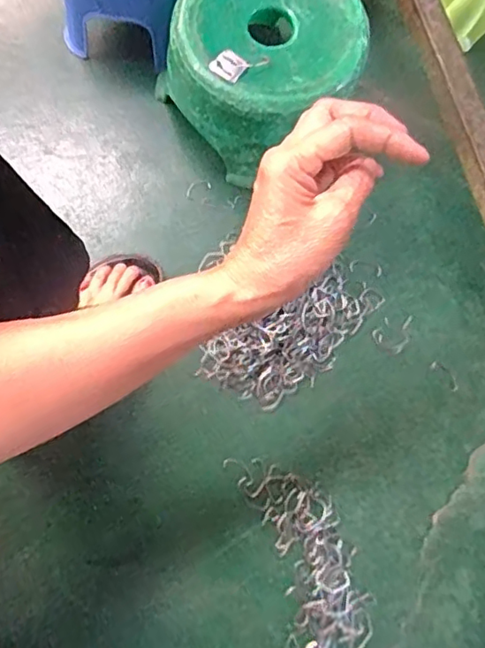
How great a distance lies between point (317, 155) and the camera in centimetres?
30.0

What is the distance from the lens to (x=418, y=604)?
0.668m

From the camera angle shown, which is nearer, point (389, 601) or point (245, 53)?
point (245, 53)

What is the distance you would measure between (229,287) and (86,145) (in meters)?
0.469

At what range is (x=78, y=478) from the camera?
638 millimetres

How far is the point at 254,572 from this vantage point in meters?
0.650

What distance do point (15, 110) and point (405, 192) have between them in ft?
1.681

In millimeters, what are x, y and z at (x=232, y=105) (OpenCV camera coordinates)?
(-9, -225, 561)

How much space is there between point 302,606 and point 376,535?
0.339 ft

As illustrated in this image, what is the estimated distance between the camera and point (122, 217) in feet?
2.237

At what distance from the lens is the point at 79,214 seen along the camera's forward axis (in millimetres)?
673

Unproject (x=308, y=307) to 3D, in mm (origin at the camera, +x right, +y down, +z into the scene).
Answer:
(74, -25, 686)

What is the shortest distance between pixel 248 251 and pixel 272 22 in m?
0.393

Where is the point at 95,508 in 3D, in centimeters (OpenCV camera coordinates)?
(-15.6, 18.6, 63.6)

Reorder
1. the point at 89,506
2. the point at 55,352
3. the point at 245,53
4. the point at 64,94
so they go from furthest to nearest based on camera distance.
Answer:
1. the point at 64,94
2. the point at 89,506
3. the point at 245,53
4. the point at 55,352

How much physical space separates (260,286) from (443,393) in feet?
1.482

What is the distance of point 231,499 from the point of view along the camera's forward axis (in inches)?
25.78

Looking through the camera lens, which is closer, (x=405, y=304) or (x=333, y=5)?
(x=333, y=5)

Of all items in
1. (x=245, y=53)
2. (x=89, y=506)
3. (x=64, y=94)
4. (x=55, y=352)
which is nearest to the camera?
(x=55, y=352)

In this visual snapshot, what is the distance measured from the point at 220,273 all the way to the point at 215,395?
365 millimetres

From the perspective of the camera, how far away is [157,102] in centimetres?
71.8

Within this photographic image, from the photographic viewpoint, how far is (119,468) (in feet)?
2.120
